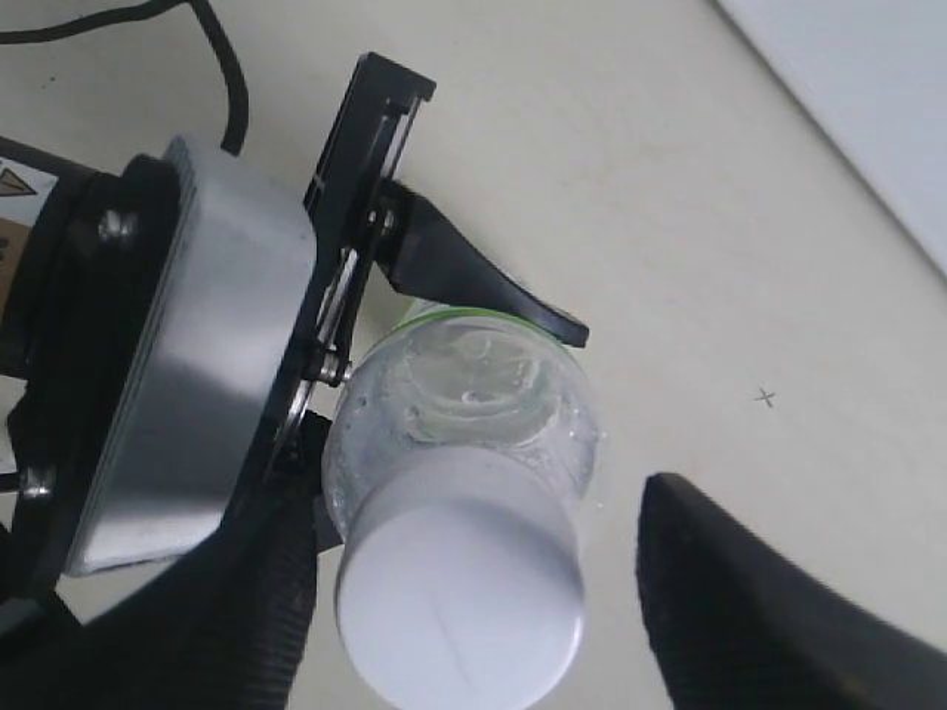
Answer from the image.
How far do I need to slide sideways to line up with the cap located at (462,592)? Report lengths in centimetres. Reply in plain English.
Approximately 0.3 centimeters to the left.
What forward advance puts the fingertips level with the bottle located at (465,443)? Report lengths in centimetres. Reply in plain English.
Roughly 1.7 centimeters ahead of the tips.
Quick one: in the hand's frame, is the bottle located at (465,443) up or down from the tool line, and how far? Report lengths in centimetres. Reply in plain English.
Around 0.7 centimeters up, I think.
